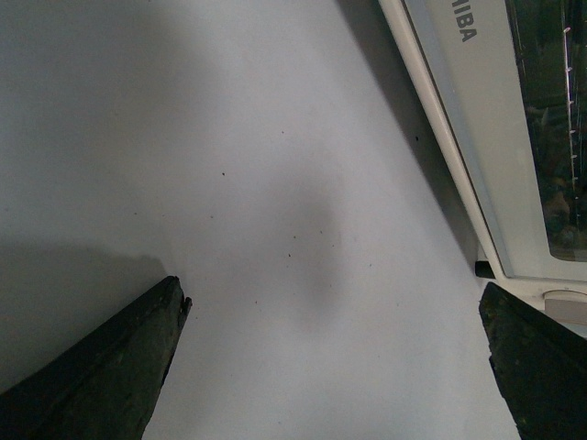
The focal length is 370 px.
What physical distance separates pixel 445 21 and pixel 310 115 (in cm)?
6.7

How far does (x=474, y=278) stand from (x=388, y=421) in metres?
0.206

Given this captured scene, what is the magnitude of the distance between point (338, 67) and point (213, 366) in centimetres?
13.9

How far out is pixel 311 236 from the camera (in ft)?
0.494

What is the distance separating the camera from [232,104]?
0.117m

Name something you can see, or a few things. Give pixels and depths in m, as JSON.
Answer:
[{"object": "oven", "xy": [477, 137], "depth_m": 0.193}]

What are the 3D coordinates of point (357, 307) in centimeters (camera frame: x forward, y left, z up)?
(18.1, -3.2, -4.1)

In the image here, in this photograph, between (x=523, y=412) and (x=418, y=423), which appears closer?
(x=523, y=412)

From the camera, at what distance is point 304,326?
0.147 metres

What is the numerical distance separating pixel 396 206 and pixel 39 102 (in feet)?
0.604

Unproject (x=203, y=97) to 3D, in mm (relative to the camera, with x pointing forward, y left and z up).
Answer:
(108, 27, 38)

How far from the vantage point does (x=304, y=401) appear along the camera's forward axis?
146 millimetres

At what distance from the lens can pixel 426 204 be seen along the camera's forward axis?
260mm

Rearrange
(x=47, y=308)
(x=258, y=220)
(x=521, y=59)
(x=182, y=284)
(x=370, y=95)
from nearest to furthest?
(x=47, y=308)
(x=182, y=284)
(x=258, y=220)
(x=521, y=59)
(x=370, y=95)

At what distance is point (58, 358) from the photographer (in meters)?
0.067

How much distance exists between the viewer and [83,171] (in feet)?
0.270

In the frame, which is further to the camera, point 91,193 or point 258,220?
point 258,220

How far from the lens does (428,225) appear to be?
0.265m
